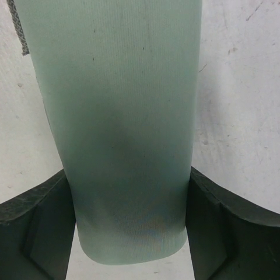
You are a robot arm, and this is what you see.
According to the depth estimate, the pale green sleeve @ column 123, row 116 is nine centimetres from the camera.
